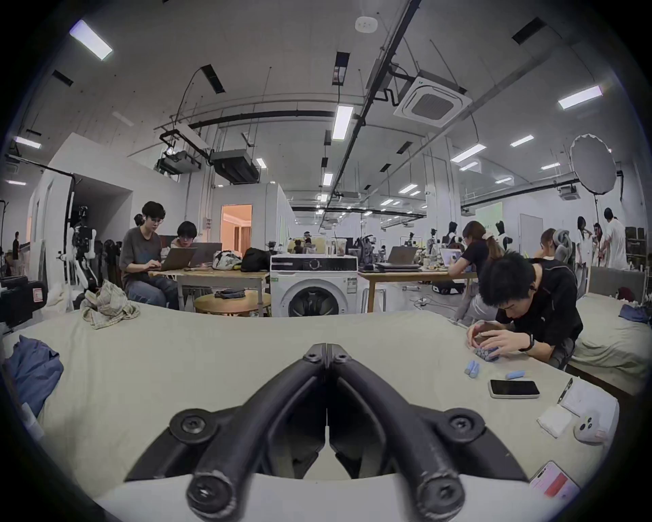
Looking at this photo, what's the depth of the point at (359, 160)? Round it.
About 755 cm.
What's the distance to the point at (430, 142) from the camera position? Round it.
About 448 cm.
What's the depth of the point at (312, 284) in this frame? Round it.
About 125 cm.
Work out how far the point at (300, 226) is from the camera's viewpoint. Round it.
About 783 cm.
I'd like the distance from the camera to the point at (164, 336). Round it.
About 51 cm.
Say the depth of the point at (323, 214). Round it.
About 785 cm.
